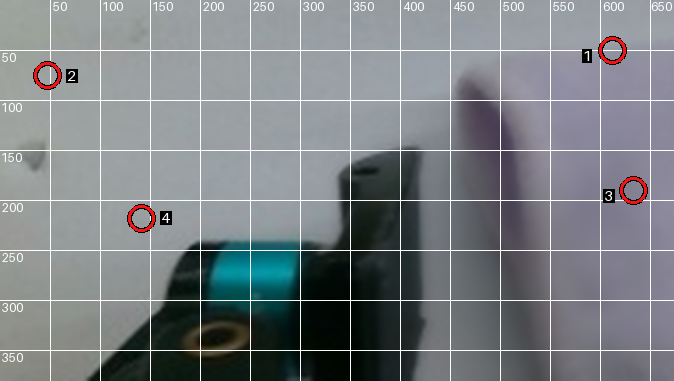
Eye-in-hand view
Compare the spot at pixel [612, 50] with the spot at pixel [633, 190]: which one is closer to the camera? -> spot at pixel [633, 190]
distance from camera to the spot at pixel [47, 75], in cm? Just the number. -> 15.6
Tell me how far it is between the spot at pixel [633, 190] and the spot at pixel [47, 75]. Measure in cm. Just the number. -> 11.2
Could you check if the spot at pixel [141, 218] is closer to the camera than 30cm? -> yes
